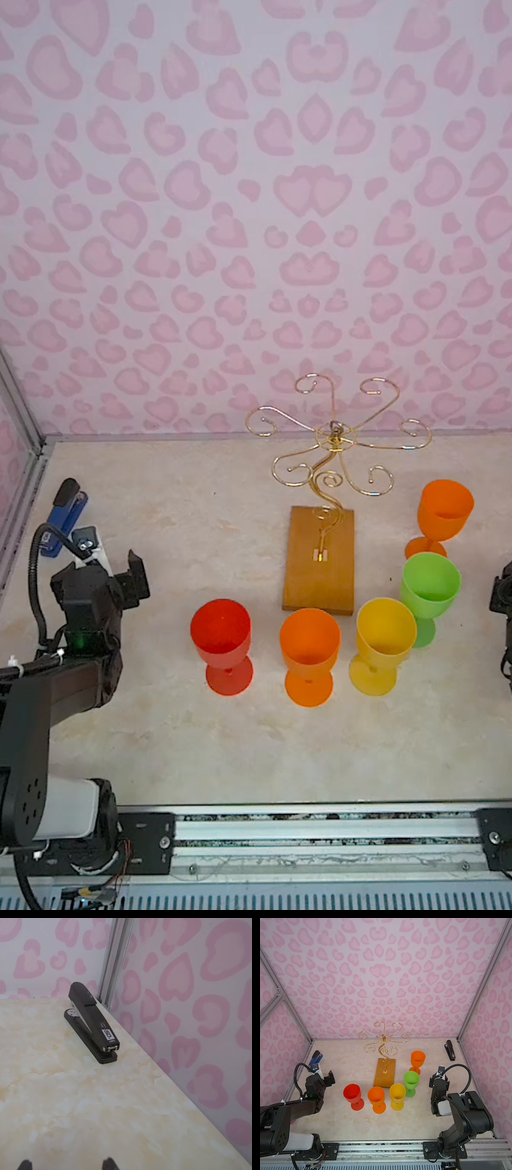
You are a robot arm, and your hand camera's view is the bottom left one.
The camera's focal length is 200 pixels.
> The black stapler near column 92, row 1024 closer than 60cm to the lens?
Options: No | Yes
Yes
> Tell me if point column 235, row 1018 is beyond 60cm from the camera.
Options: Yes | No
No
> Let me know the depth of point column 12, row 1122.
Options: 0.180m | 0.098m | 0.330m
0.180m
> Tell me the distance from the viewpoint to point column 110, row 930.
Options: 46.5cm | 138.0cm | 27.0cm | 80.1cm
46.5cm
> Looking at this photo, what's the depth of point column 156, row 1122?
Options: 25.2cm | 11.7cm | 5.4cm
25.2cm
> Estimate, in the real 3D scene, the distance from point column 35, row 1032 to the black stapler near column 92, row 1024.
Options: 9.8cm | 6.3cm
9.8cm
